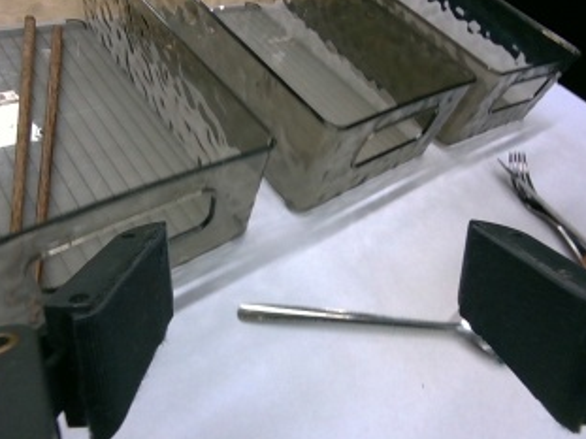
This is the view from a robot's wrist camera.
> What is the direct line distance between the metal spoon at (x=347, y=317) and the spot at (x=259, y=34), in cm?
30.2 cm
> Quick sanity check: the metal spoon at (x=347, y=317) more than 60 cm out from the camera?
No
> When you look at this photo, can you tell me which of the two, the spot at (x=291, y=319) or the spot at (x=411, y=153), is positioned farther away from the camera that took it?
The spot at (x=411, y=153)
> is the spot at (x=326, y=283) more distant from the lens than the spot at (x=351, y=191)
No
> Next: the spot at (x=259, y=34) or the spot at (x=528, y=294), which is closer to the camera?
The spot at (x=528, y=294)
> Give me the depth of the spot at (x=63, y=313). (Unit: cm)
6.3 cm
